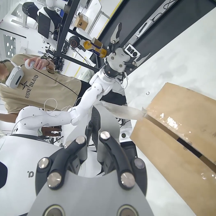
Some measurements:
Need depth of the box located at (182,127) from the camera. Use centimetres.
28.2 cm
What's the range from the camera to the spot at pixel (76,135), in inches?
3.4 in
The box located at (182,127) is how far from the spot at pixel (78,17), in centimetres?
204.3 cm
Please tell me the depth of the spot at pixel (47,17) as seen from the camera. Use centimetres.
102.5 cm
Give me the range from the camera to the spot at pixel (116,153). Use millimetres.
69 mm
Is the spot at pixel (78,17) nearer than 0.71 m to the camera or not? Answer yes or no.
no
